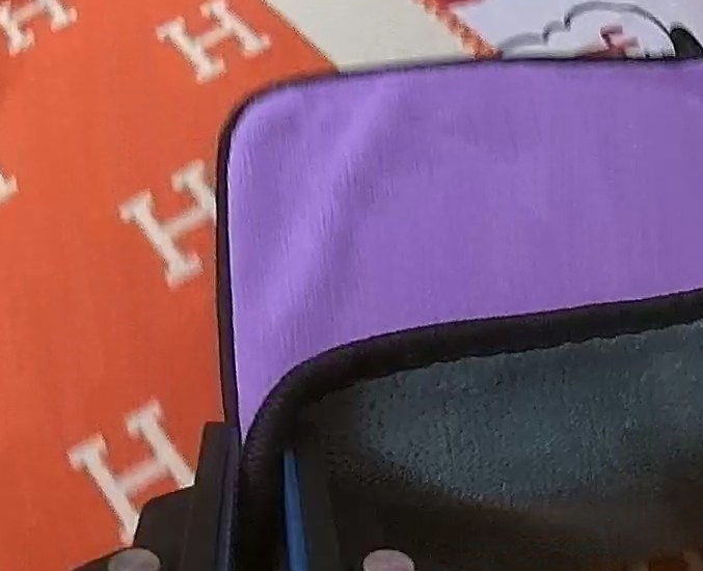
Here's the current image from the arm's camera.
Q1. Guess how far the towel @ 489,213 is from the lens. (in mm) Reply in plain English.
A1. Close to 281 mm.

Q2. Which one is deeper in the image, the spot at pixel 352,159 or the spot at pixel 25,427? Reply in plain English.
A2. My answer is the spot at pixel 352,159.

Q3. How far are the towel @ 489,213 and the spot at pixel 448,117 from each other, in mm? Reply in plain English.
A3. I'd say 52 mm.

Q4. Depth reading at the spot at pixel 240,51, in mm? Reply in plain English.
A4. 311 mm or so.

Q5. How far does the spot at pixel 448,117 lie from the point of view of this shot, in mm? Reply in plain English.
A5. The depth is 296 mm.

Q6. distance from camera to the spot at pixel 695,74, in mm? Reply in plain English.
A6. The spot at pixel 695,74 sits about 320 mm away.

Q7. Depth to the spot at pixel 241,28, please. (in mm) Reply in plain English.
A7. It's roughly 317 mm from the lens.

